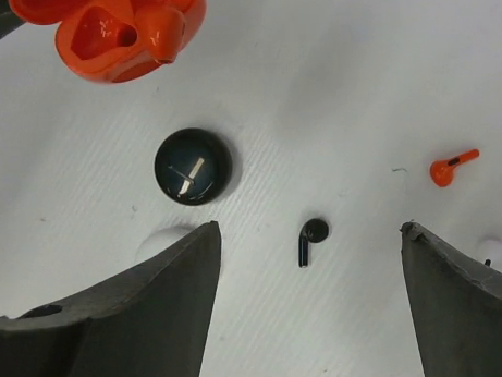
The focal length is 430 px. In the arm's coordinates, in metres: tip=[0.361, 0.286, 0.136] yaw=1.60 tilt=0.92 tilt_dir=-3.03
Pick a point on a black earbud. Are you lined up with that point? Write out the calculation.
Black earbud: at (317, 230)
Spot straight below the gripper: (331, 215)
Offset right in the picture: about -0.008 m
Offset up in the picture: about -0.009 m
Picture right, in the arm's axes = (cos(yaw), sin(yaw)) = (cos(1.60), sin(1.60)) = (-0.029, 1.000)
Picture up, in the arm's axes = (-sin(yaw), cos(yaw)) = (-1.000, -0.029)
Move = offset right * picture right + offset up * picture up = -0.008 * (-0.029, 1.000) + (-0.009) * (-1.000, -0.029) = (0.009, -0.008) m
New position = tip + move = (0.361, 0.286) + (0.009, -0.008) = (0.370, 0.278) m
Length of the move = sqrt(0.009^2 + (-0.008)^2) = 0.012 m
Lined up (within 0.02 m)? 0.012 < 0.02, so yes
